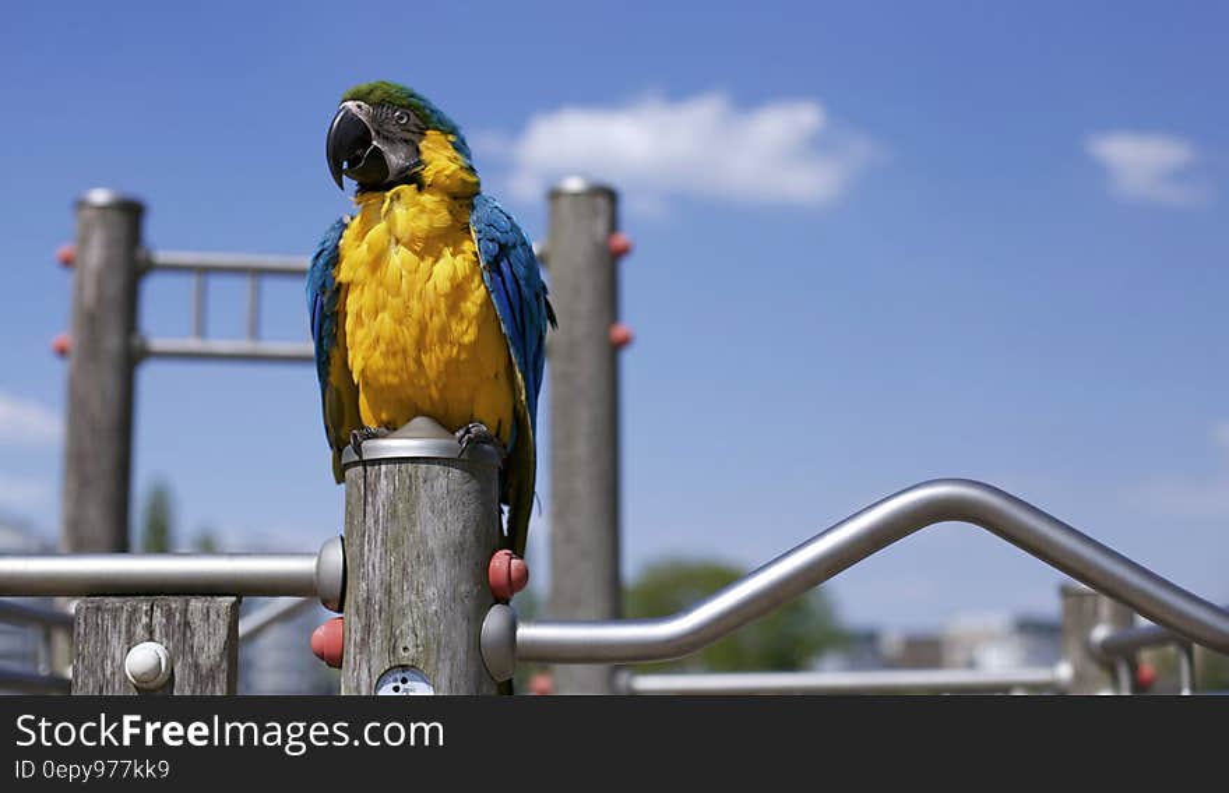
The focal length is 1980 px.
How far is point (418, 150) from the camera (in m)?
1.833
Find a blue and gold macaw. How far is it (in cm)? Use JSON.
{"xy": [425, 295], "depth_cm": 172.7}
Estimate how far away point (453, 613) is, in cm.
141.4
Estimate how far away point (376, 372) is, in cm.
172.7
